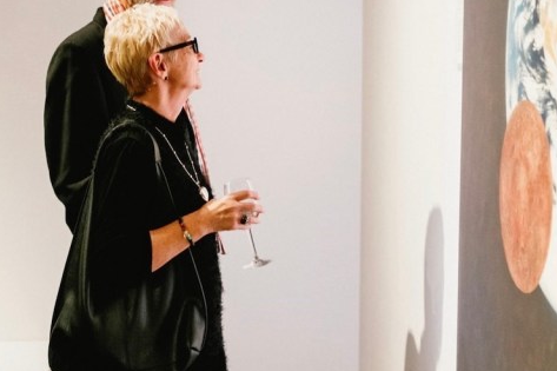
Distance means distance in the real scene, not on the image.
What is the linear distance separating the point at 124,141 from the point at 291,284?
1.86 metres

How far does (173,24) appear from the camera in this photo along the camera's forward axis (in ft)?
7.69

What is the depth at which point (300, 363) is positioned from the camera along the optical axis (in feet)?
13.2

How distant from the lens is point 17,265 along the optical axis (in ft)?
12.8

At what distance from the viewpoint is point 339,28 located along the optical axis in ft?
12.7

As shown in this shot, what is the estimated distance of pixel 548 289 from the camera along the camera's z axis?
174cm

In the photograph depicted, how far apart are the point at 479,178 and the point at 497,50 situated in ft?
0.93

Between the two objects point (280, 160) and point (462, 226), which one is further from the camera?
point (280, 160)

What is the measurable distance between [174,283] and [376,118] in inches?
57.9

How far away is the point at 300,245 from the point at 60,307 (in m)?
1.62

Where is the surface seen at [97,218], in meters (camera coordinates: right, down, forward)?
(-0.38, 0.07, 2.24)

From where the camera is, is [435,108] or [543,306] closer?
[543,306]

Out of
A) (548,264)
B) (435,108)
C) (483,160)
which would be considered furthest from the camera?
(435,108)

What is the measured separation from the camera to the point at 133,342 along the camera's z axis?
7.43ft

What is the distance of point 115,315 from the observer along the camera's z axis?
2.27 m

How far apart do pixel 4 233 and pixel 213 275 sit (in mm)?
1719

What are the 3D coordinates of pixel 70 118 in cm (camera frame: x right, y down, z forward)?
(-54, -18, 279)

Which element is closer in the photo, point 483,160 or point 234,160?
point 483,160

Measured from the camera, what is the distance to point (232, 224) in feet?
7.52

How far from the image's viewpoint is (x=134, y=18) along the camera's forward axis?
92.5 inches

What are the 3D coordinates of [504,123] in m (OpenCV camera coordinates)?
(0.44, -0.12, 2.00)

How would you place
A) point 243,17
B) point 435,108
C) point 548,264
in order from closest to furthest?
point 548,264
point 435,108
point 243,17

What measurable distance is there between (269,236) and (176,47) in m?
1.70
